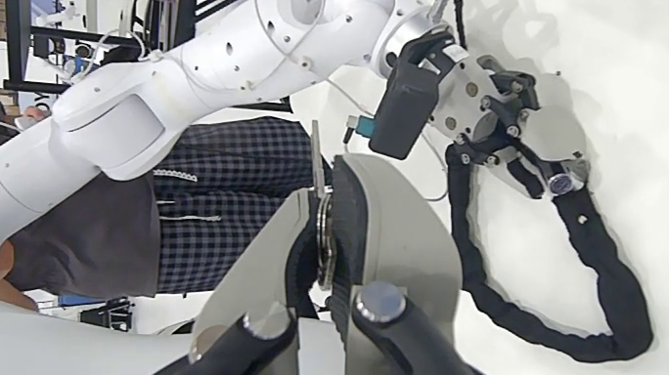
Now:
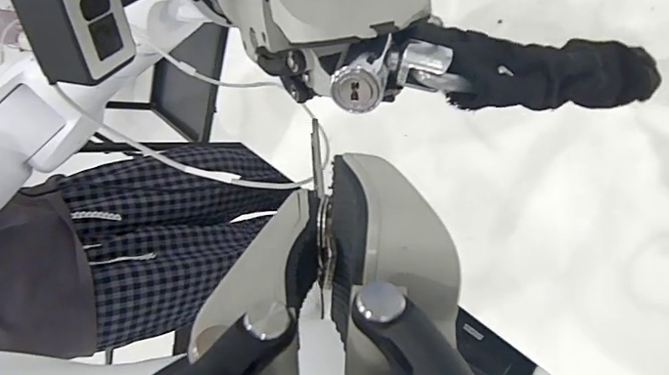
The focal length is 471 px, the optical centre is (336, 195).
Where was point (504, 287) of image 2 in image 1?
[503, 357]
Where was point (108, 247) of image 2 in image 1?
[180, 205]
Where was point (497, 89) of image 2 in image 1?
moved
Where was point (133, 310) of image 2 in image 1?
[193, 265]
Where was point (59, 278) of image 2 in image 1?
[129, 226]
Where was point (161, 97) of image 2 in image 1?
hidden
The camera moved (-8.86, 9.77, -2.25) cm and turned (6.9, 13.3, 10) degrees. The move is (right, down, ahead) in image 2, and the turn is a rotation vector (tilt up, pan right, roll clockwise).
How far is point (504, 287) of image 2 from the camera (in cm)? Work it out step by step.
Same point in image 1: (503, 357)
Lens distortion: small
Without the rotation = (503, 357) rotated by (-6.9, -13.3, -10) degrees = (422, 389)
Disparity in y = 389 - 287 = 102 px
Pixels from centre = 389 - 195 = 194 px
Depth = (focal length * move down - pixels from centre * move ahead) / disparity = (471 * 9.77 - 194 * (-2.25)) / 102 = (4601.67 - (-436.5)) / 102 = 5038.17 / 102 = 49.4 cm
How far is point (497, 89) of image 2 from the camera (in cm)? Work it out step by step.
Same point in image 1: it moved, so can't triangulate
Estimated depth ≈ 17.4 cm
